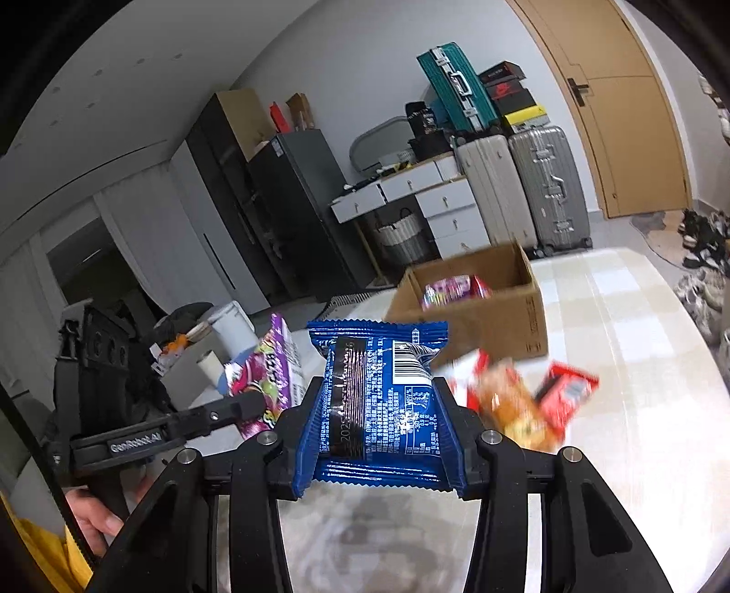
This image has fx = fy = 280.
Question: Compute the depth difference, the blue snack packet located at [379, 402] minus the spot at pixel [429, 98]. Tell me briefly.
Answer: Around -1.74m, I think.

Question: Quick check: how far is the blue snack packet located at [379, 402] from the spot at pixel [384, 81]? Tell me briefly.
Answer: Estimated: 2.82m.

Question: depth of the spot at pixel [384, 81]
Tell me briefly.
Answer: It's 1.89m away.

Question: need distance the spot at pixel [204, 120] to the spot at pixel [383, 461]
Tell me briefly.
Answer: It's about 3.65m.

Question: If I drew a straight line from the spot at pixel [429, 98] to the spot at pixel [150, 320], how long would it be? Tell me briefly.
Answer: Somewhere around 4.14m.

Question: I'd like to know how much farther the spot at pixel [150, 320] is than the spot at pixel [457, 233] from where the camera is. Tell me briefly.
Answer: It's 0.76m farther away.

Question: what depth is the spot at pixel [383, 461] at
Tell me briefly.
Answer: 0.09m or so.

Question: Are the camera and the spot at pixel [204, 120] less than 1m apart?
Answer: No.

